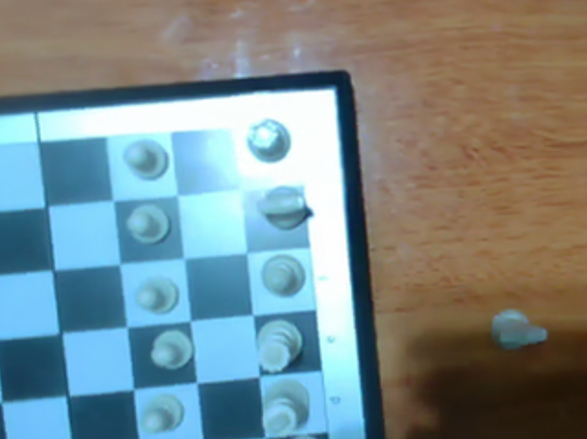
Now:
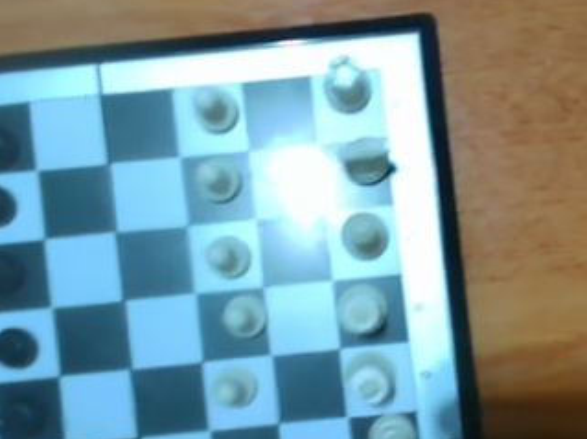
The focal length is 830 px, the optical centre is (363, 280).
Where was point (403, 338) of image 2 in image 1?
[317, 367]
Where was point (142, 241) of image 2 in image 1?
[78, 278]
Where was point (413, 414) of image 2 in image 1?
[324, 435]
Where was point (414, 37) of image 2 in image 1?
[331, 93]
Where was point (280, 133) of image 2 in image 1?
[206, 179]
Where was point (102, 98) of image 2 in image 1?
[40, 145]
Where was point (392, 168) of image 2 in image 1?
[309, 213]
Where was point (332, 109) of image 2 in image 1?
[254, 158]
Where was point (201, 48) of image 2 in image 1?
[132, 101]
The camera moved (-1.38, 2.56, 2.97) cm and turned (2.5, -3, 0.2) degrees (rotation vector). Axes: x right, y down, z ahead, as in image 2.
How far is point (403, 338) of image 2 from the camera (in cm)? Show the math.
Same point in image 1: (317, 367)
Lens distortion: small
Corrected for the turn = (317, 367) rotated by (-2.5, 3, -0.2) degrees = (361, 404)
Disparity in y = 404 - 338 = 66 px
Pixels from centre = 404 - 280 = 124 px
Depth = (focal length * move down - pixels from centre * move ahead) / disparity = (830 * 2.56 - 124 * 2.97) / 66 = (2124.8 - 368.28) / 66 = 1756.52 / 66 = 26.6 cm
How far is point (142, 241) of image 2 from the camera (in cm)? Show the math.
Same point in image 1: (78, 278)
Lens distortion: small
Corrected for the turn = (78, 278) rotated by (-2.5, 3, -0.2) degrees = (126, 315)
Disparity in y = 315 - 241 = 74 px
Pixels from centre = 315 - 280 = 35 px
Depth = (focal length * move down - pixels from centre * move ahead) / disparity = (830 * 2.56 - 35 * 2.97) / 74 = (2124.8 - 103.95) / 74 = 2020.85 / 74 = 27.3 cm
